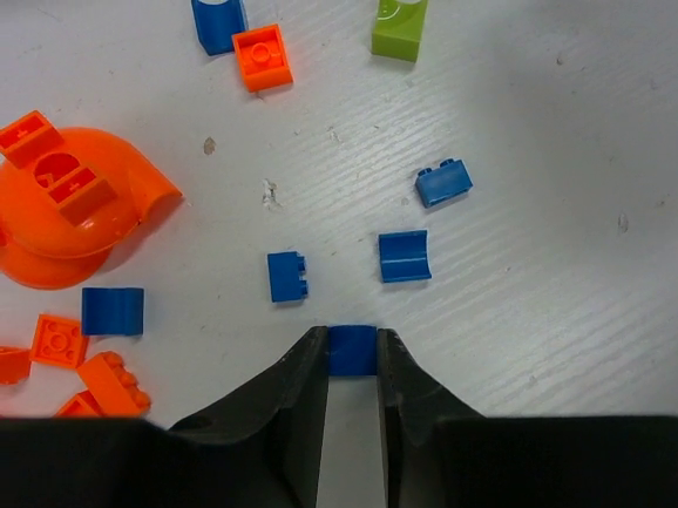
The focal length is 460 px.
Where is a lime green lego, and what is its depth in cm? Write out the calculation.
Location: (397, 32)
Endpoints: (376, 23), (421, 31)
Apparent span = √((421 − 376)² + (31 − 23)²) = 46 px
Actual span ≈ 1.5 cm
Depth = focal length × actual span / apparent span = 460 × 1.5 / 46 = 15.0 cm
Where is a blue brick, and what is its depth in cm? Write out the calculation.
Location: (447, 182)
Endpoints: (419, 192), (466, 171)
Apparent span = √((466 − 419)² + (192 − 171)²) = 51 px
Actual span ≈ 1.7 cm
Depth = focal length × actual span / apparent span = 460 × 1.7 / 51 = 15.3 cm
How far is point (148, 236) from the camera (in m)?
0.155
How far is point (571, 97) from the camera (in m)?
0.158
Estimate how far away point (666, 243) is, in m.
0.156
